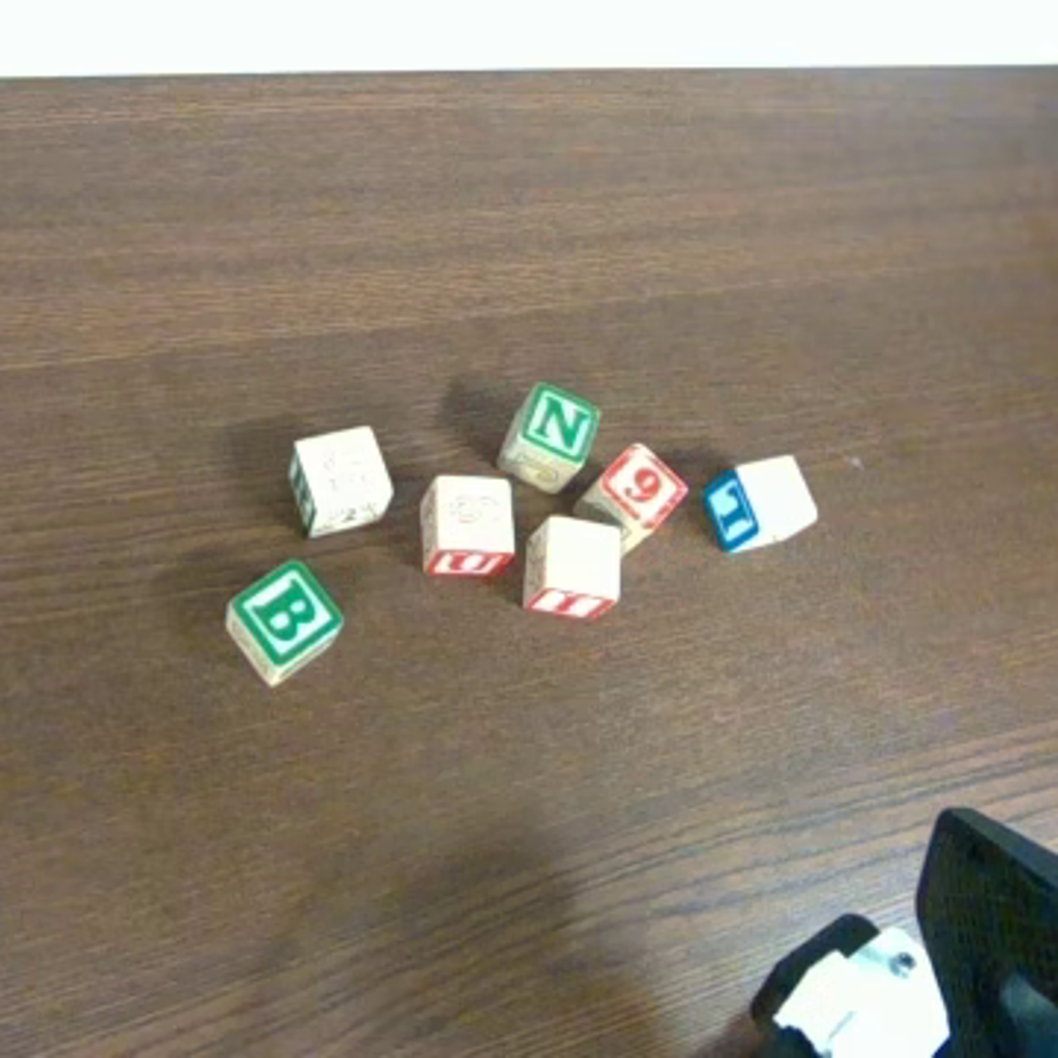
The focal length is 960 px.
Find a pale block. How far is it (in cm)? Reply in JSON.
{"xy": [336, 480], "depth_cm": 35.8}
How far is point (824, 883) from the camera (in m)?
0.38
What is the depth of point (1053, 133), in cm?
61.7
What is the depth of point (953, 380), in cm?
50.7
